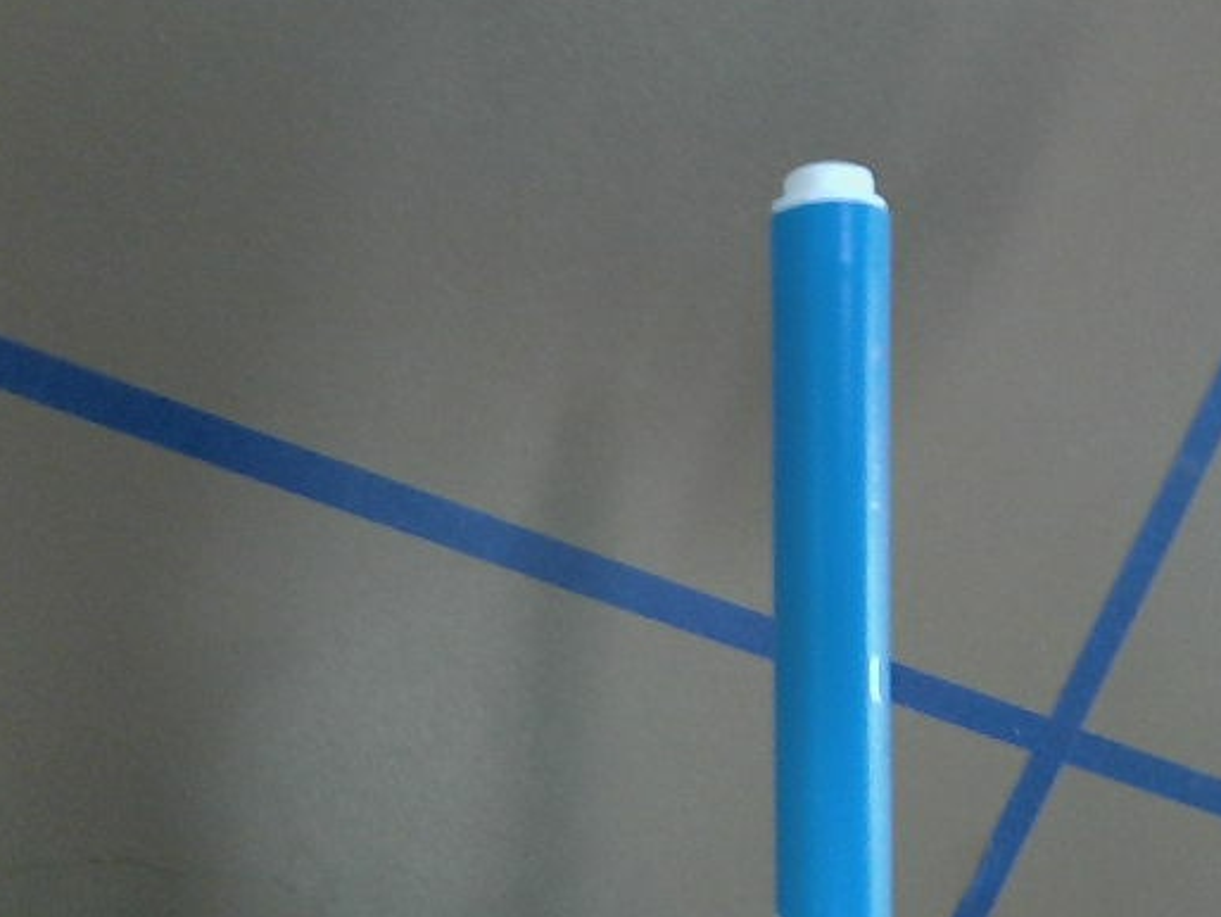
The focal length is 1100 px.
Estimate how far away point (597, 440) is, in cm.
24.4
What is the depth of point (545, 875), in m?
0.258
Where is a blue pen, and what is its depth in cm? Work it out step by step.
Pixel: (832, 229)
Edge pixels: (777, 596), (887, 596)
Span in the image = 887 - 777 = 110 px
Physical span ≈ 1.3 cm
Depth = focal length × physical span / span in the image = 1100 × 1.3 / 110 = 13.0 cm
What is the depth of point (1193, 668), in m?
0.290
